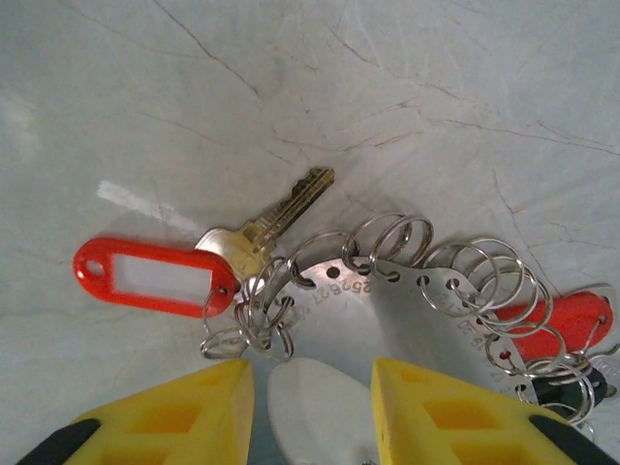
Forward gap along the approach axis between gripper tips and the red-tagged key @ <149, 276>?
Around 0.033 m forward.
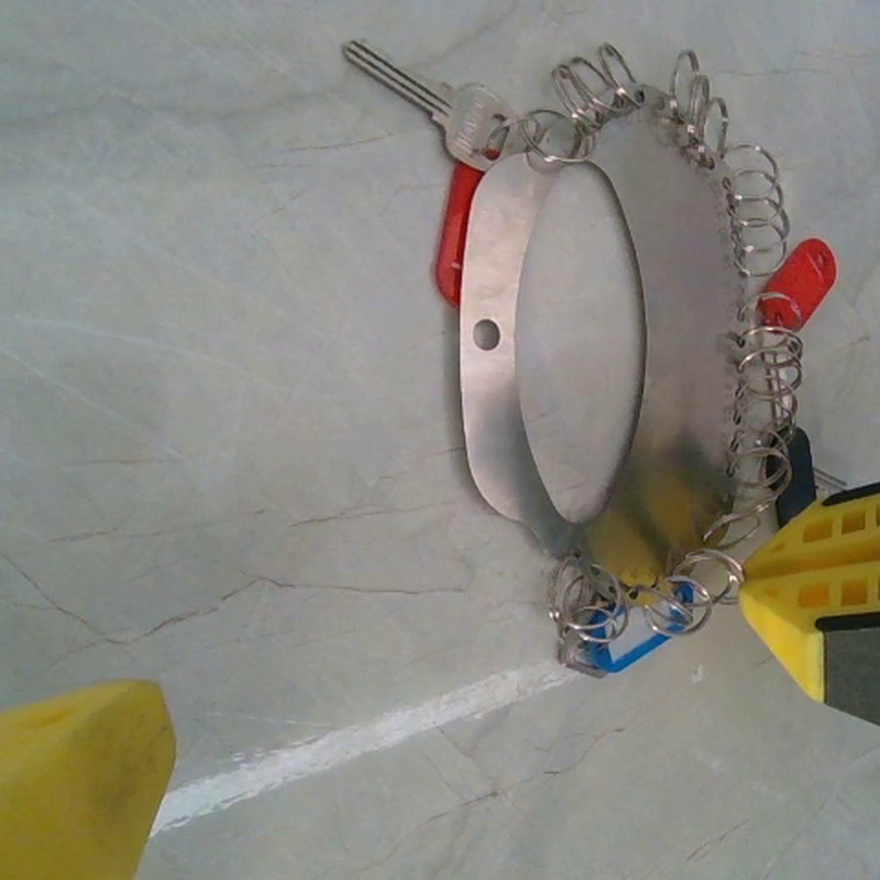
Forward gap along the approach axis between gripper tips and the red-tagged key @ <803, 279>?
Around 0.209 m forward.
